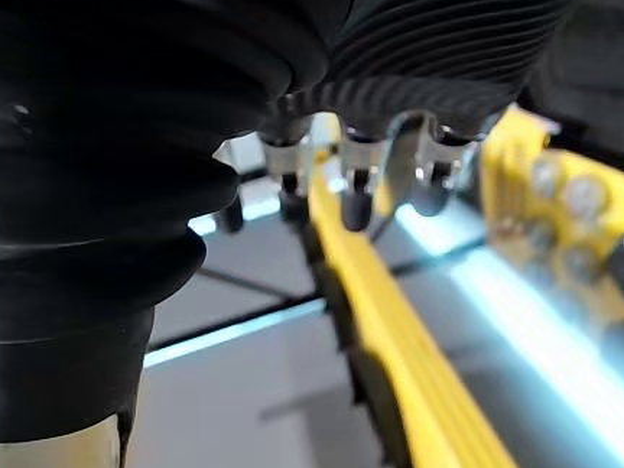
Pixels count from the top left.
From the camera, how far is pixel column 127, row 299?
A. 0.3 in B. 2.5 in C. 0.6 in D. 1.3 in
B
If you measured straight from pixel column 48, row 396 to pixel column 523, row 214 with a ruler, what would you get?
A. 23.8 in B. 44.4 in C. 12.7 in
B
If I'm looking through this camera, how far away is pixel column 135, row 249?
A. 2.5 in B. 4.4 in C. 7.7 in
A
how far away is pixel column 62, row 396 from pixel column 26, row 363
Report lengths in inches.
0.4 in
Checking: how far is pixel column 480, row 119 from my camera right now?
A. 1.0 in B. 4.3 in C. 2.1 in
B
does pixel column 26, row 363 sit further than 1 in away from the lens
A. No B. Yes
B
